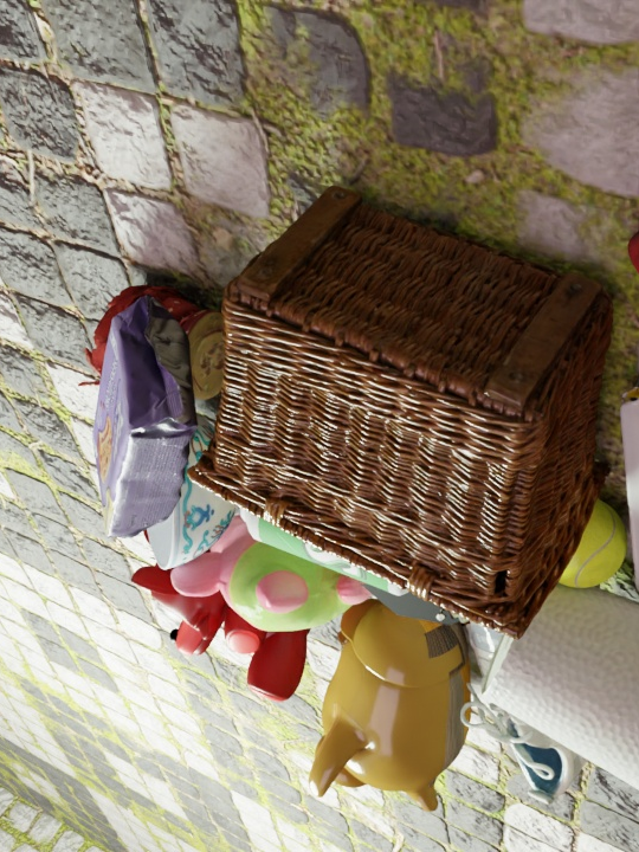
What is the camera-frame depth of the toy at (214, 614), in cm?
108.9
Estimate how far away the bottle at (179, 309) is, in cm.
85.6
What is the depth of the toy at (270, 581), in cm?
99.1
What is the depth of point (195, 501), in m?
0.907
